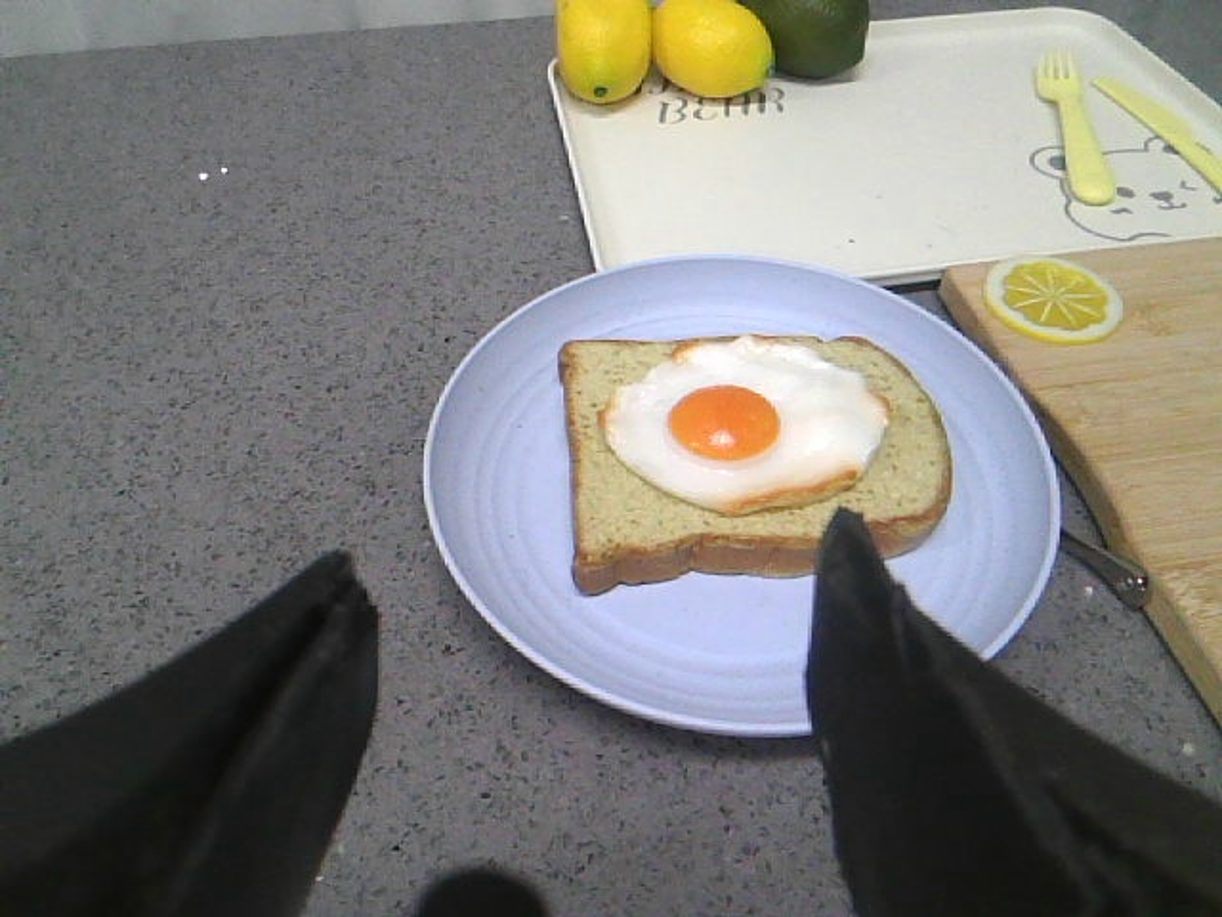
Input: With the plate at column 701, row 650 as the fixed target, is the fried egg moved down or up in the image?
Output: down
Input: How do I get the plate at column 701, row 650 to the location of the bread at column 638, row 533? Answer in camera directions: left/right, up/down, forward/back.
Output: left: 2.1cm, up: 3.8cm, forward: 0.8cm
Input: Based on the image, is the fried egg less than 6cm across? (yes/no)
Output: no
